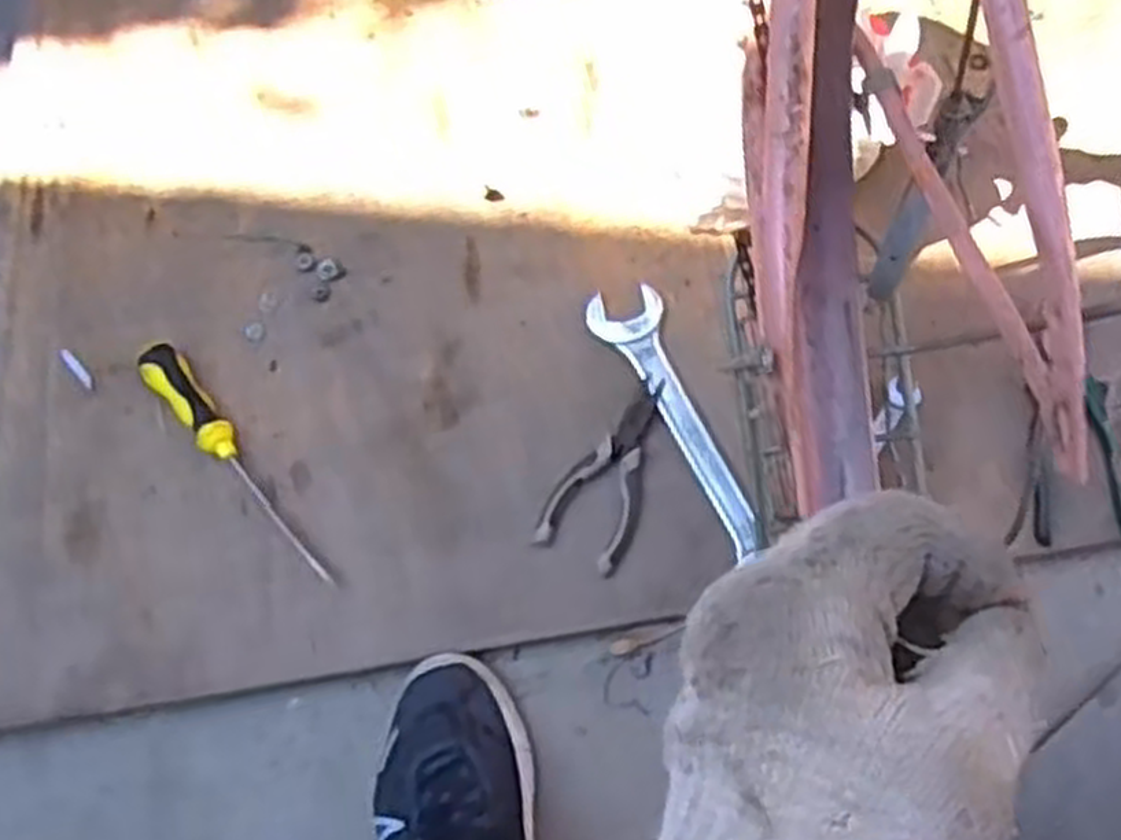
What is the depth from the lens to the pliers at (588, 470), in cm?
83.5
